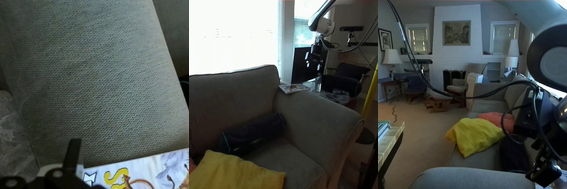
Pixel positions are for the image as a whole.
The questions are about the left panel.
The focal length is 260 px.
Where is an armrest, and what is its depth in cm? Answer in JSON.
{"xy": [89, 72], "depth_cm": 33.7}
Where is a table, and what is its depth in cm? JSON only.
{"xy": [0, 122], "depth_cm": 43.4}
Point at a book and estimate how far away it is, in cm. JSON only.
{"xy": [177, 179], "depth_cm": 35.7}
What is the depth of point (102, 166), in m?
0.330
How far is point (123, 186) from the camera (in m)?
0.336
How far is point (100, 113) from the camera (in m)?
0.338
